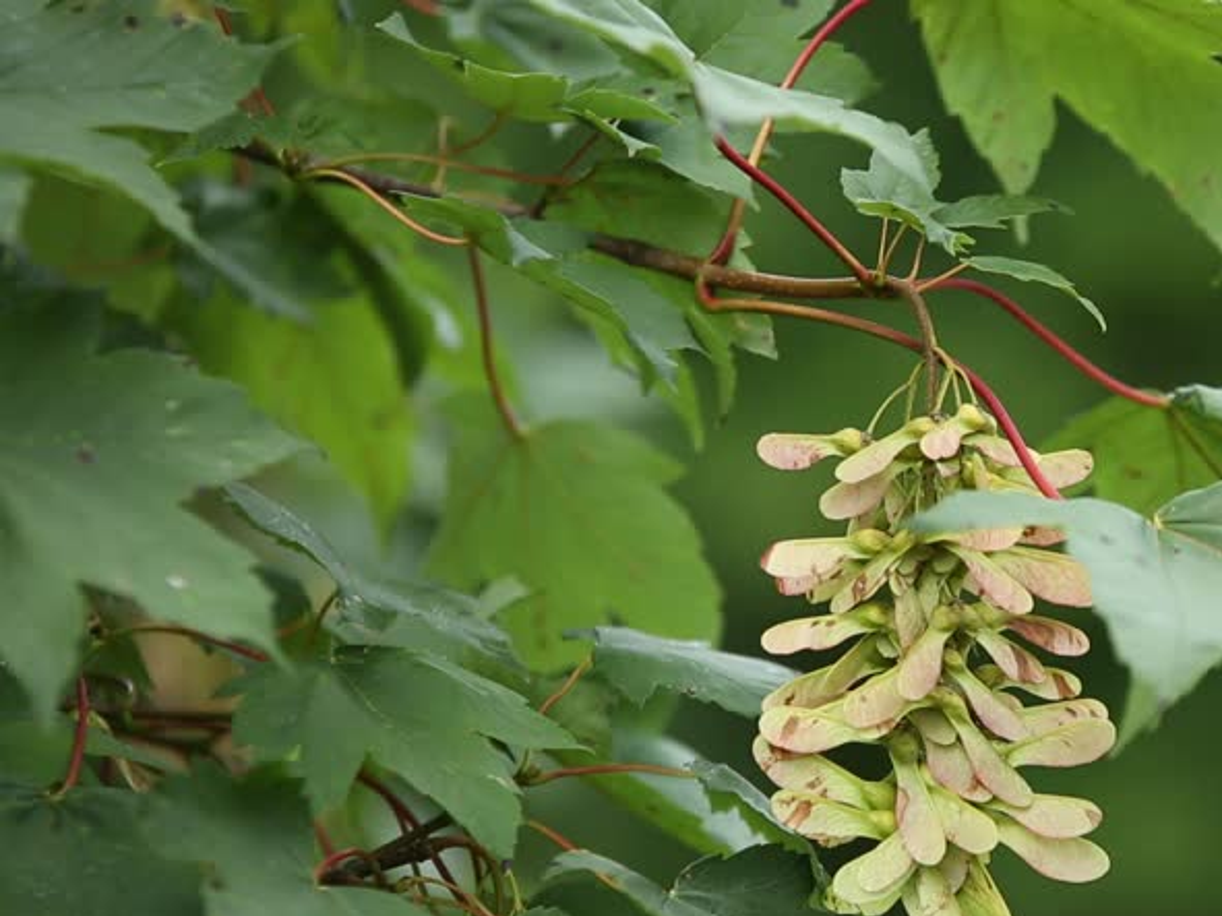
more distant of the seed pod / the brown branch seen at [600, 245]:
the brown branch
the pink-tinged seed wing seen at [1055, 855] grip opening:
1.0 cm
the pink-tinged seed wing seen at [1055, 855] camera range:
76.7 cm
